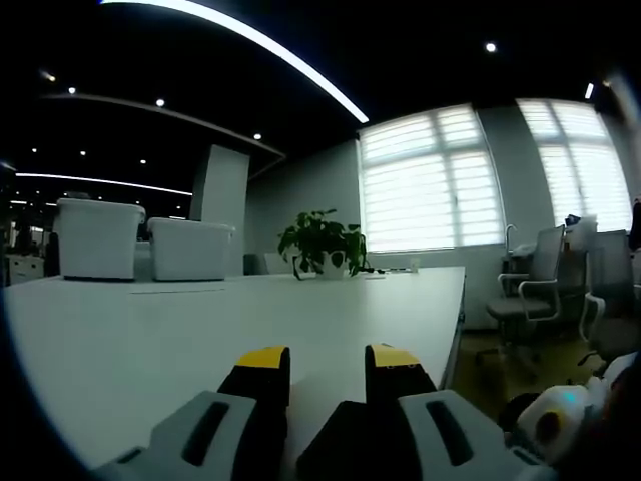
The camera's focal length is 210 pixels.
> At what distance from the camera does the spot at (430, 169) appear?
Approximately 2.25 m.
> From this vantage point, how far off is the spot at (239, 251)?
About 3.02 m from the camera.
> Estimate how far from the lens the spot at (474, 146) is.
Estimated at 1.90 m.
